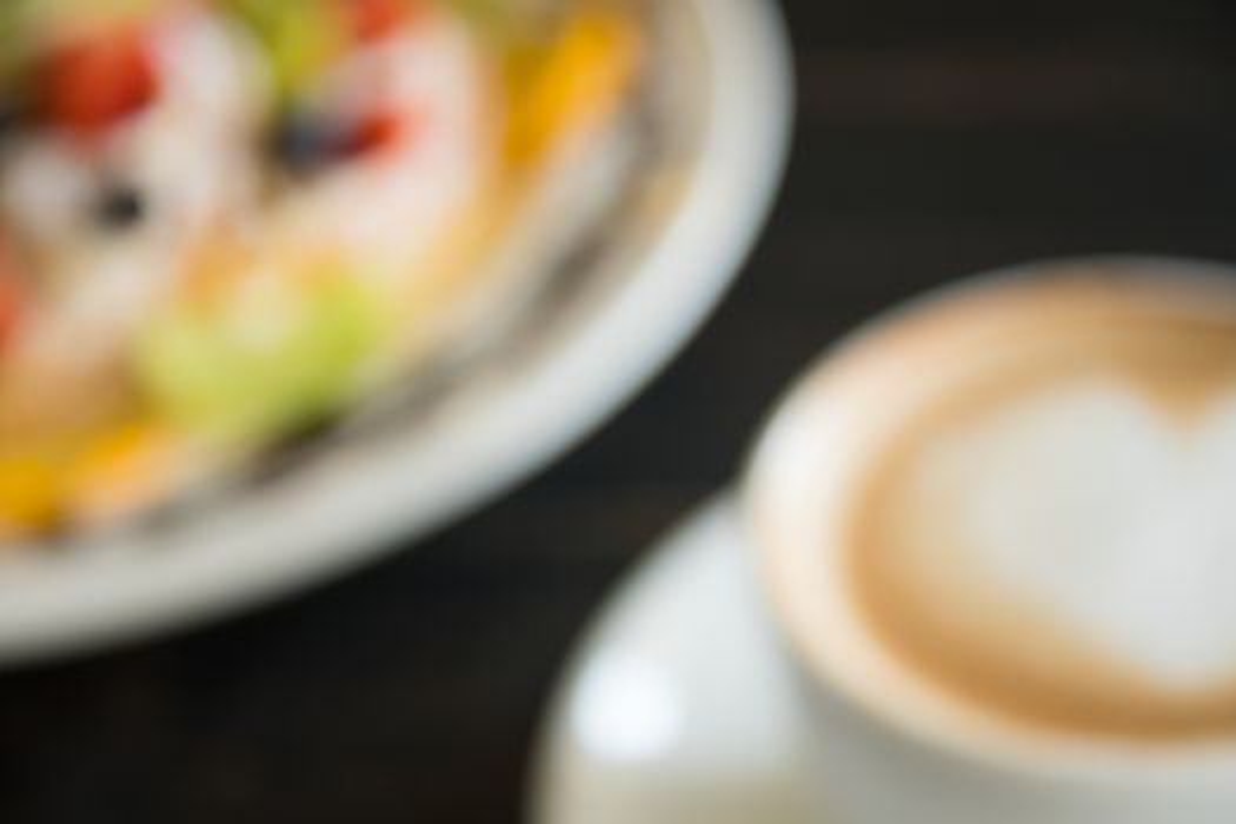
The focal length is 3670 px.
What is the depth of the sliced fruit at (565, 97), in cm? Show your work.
Edges: (634, 19), (507, 150)
Real span ≈ 3.6 cm
Span in pixels = sqrt((634 - 507)^2 + (150 - 19)^2) = 182 px
Depth = focal length * real span / span in pixels = 3670 * 3.6 / 182 = 72.6 cm
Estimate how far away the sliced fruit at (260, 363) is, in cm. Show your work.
Edges: (149, 395), (380, 305)
Real span ≈ 4.4 cm
Span in pixels = sqrt((380 - 149)^2 + (395 - 305)^2) = 248 px
Depth = focal length * real span / span in pixels = 3670 * 4.4 / 248 = 65.1 cm
